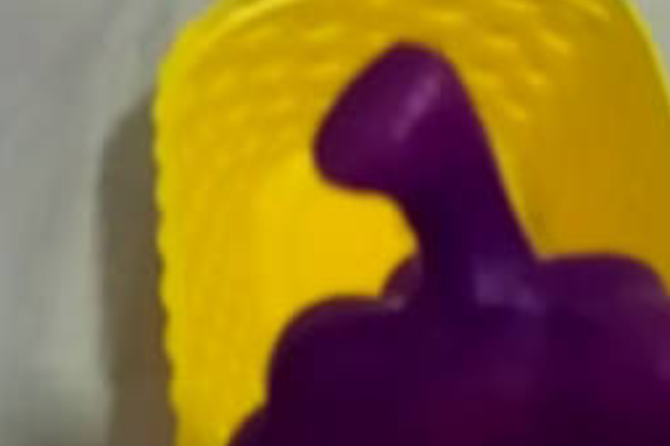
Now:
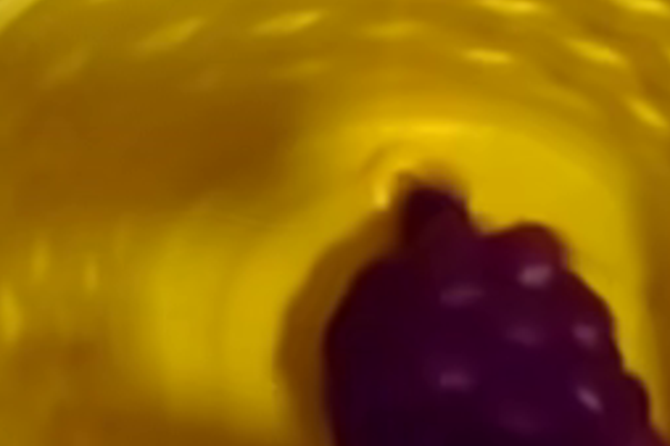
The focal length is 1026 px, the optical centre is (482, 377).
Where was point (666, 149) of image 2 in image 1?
[528, 132]
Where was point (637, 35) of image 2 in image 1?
[501, 65]
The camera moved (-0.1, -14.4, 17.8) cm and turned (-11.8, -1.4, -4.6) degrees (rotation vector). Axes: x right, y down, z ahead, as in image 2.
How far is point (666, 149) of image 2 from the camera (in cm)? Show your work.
Match in image 1: (528, 132)
Lens distortion: too large to triangulate
Estimated depth ~ 24.8 cm
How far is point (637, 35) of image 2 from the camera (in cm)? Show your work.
Match in image 1: (501, 65)
Lens distortion: too large to triangulate
Estimated depth ~ 21.9 cm
